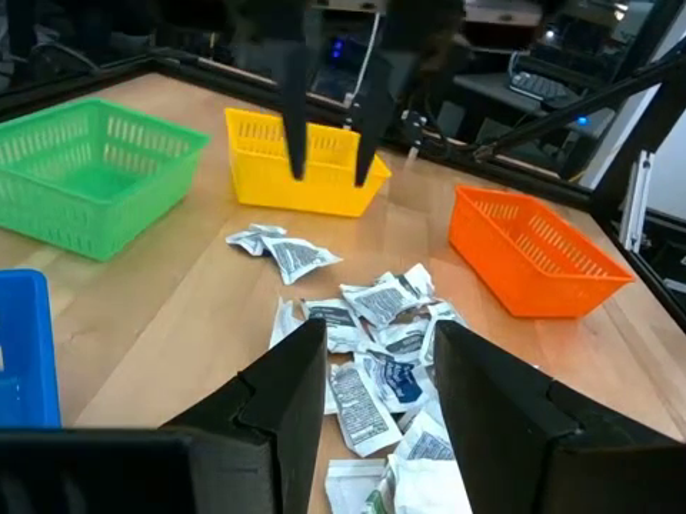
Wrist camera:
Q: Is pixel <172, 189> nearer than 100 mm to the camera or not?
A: No
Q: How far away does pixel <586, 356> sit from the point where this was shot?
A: ~388 mm
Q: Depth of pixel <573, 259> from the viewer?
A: ~465 mm
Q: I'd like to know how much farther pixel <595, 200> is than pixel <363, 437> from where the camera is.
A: ~475 mm
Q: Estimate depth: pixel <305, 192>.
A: ~431 mm
